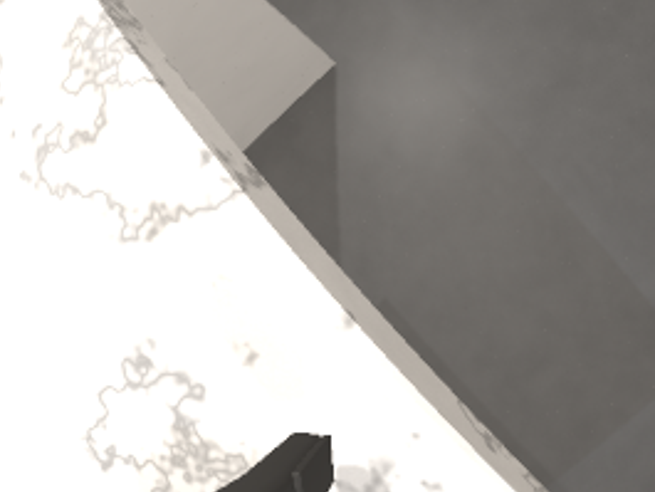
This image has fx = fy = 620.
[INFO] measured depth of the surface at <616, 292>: 915 millimeters
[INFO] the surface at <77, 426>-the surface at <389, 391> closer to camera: the surface at <389, 391>
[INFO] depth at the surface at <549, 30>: 909 millimeters
